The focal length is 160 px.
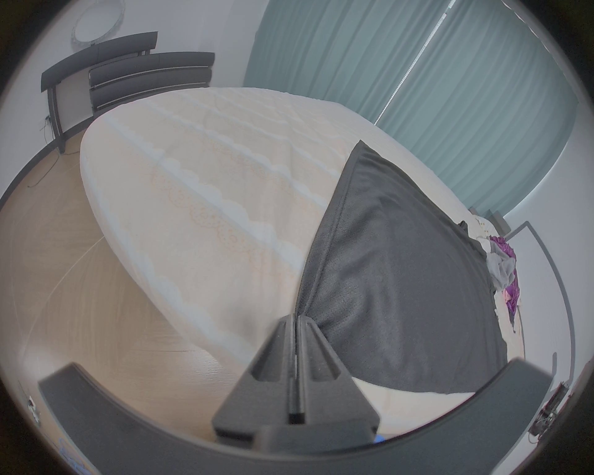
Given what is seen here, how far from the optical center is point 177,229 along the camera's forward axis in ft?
0.326

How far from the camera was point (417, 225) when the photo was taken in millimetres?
219

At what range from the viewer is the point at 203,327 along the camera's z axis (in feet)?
0.269

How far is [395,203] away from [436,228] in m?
0.122

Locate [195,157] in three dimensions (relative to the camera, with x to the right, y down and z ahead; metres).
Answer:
(-0.104, -0.082, 0.138)

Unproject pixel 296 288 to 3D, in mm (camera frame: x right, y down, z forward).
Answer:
(0, 35, 107)

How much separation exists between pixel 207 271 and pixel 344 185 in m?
0.183

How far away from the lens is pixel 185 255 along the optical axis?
0.094 meters

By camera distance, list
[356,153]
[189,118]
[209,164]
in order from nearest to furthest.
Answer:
[209,164] → [189,118] → [356,153]

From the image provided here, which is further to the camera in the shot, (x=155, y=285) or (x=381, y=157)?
(x=381, y=157)

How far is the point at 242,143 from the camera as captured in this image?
0.178 metres

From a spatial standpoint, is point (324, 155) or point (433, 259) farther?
point (324, 155)

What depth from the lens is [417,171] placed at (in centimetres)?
54.4

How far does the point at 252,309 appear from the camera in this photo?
9.2 centimetres

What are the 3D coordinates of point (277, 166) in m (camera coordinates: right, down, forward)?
(-0.022, -0.082, 0.173)

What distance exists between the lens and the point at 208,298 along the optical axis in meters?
0.088

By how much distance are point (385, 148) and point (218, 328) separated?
2.227 ft

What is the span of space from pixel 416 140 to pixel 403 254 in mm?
1569

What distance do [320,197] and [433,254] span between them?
19.5cm

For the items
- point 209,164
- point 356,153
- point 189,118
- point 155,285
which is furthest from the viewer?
point 356,153

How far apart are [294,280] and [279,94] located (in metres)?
0.659

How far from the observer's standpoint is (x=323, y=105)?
62.1cm
